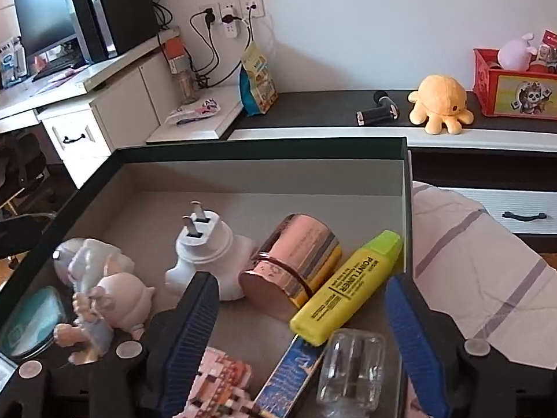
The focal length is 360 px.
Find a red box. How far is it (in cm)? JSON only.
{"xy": [504, 93], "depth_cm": 92.0}
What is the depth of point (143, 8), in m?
1.085
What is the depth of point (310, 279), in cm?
19.8
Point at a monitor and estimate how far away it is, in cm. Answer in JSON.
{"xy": [44, 20], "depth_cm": 114.8}
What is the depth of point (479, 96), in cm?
105.7
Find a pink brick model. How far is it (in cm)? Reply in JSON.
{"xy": [218, 402], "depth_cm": 15.2}
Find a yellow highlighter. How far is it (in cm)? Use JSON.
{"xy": [340, 297], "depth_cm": 19.0}
